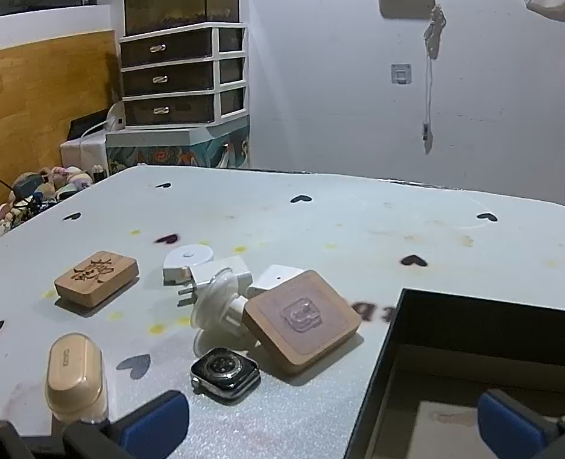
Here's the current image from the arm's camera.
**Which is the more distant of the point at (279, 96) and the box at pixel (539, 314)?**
The point at (279, 96)

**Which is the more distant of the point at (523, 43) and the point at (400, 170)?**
The point at (400, 170)

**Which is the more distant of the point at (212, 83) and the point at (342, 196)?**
The point at (212, 83)

